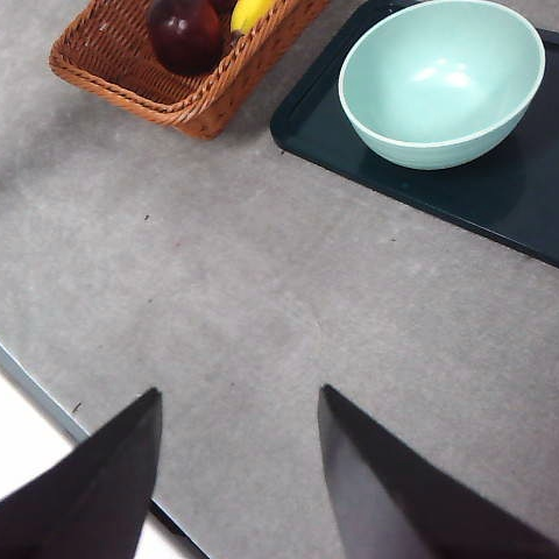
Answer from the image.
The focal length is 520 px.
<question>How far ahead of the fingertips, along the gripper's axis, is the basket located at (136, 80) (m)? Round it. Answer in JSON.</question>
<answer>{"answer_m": 0.43}</answer>
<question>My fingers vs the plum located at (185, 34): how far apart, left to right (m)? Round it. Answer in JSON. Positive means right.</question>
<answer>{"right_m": -0.04}</answer>
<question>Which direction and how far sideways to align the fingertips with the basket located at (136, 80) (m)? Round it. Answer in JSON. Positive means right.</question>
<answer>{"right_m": -0.10}</answer>
